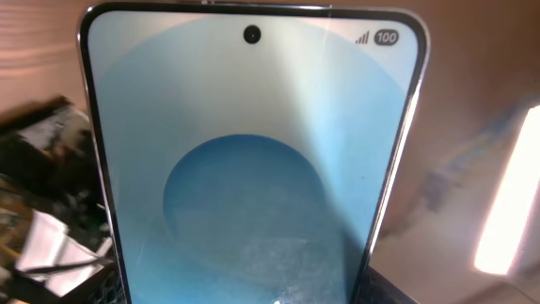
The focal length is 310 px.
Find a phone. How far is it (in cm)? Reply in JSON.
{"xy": [252, 97], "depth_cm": 6.7}
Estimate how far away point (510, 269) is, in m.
1.36
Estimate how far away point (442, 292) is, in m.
1.93
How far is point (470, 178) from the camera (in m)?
1.90
